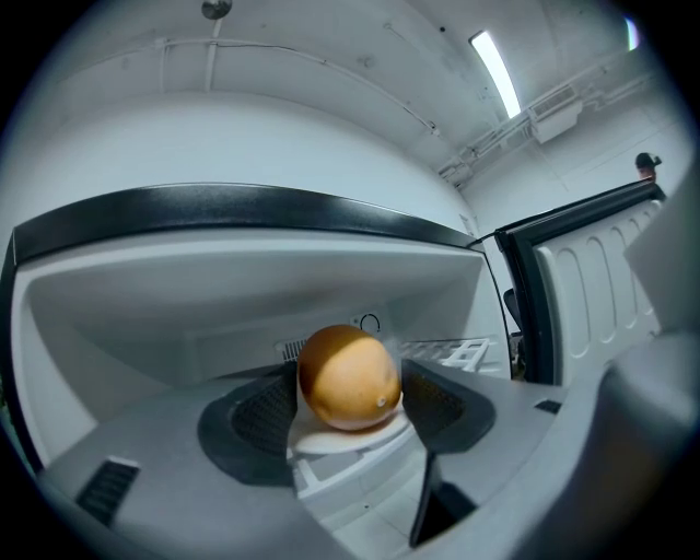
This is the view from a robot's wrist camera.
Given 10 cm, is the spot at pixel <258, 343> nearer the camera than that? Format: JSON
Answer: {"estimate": false}
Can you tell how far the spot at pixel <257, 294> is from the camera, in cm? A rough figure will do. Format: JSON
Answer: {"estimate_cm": 8}
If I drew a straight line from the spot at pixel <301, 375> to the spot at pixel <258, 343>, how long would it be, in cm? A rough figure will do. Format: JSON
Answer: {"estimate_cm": 16}
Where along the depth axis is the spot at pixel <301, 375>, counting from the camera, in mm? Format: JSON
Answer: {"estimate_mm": 83}
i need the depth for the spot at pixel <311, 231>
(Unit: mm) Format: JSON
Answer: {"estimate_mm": 59}
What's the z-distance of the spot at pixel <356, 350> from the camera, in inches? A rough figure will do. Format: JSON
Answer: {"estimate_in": 3}
